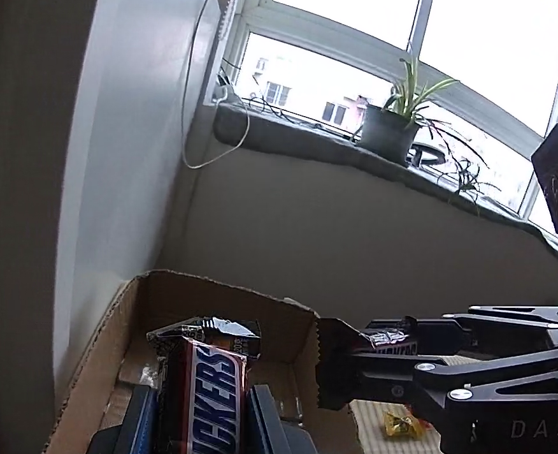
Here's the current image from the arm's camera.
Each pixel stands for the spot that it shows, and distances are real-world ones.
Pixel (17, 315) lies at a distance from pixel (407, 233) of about 84.0 cm.
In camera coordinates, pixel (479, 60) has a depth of 153.5 cm.
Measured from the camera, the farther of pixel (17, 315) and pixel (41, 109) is pixel (17, 315).
